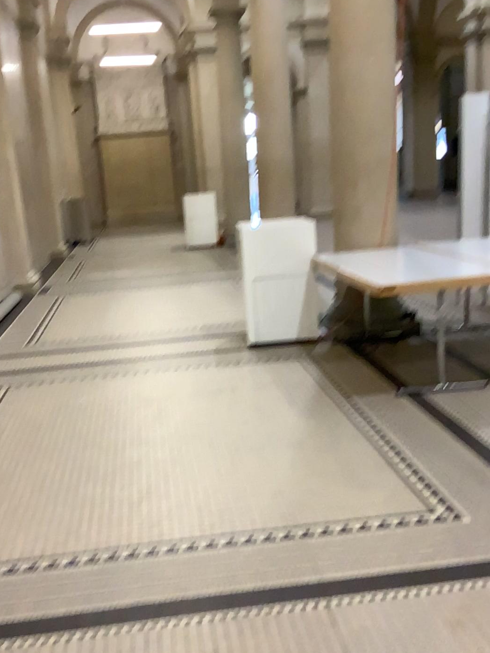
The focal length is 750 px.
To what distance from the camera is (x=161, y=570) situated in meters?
2.92

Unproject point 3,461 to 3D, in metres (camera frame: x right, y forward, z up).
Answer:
(-1.37, 4.18, -0.77)

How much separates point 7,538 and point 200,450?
4.09 feet

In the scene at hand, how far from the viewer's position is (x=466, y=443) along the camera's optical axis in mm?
4045

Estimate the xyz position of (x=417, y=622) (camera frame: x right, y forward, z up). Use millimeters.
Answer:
(578, 2497, -995)

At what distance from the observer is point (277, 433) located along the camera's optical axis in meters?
4.40

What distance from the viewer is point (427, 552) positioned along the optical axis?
2925mm

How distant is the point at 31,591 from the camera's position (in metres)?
2.81

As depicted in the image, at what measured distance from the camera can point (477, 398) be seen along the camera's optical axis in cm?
477

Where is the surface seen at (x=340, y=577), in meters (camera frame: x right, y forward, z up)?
(0.36, 2.78, -0.94)

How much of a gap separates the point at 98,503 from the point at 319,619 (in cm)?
141

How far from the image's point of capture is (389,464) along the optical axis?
384cm

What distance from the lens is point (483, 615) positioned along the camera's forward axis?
8.27 ft

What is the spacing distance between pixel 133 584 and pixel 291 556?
2.08 ft

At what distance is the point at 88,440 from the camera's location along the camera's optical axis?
444 cm
